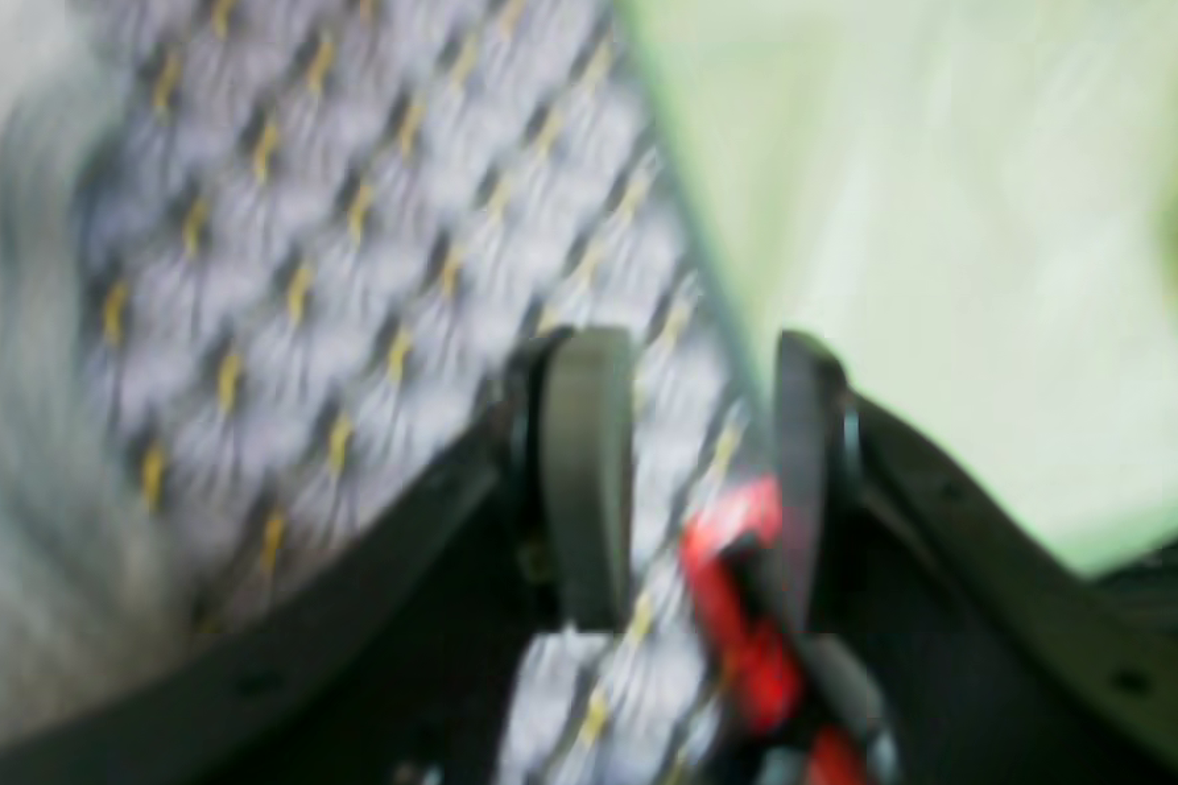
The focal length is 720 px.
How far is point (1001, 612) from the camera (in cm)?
6.3
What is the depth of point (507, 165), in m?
0.209
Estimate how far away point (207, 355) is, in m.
0.177
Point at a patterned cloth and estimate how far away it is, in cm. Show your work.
Location: (377, 199)
Opposite edges: (129, 460), (695, 255)
Size in the image = √((695 − 129)² + (460 − 255)²) = 602 px
Real size ≈ 15.5 cm
Depth = focal length × real size ÷ size in the image = 720 × 15.5 ÷ 602 = 18.5 cm
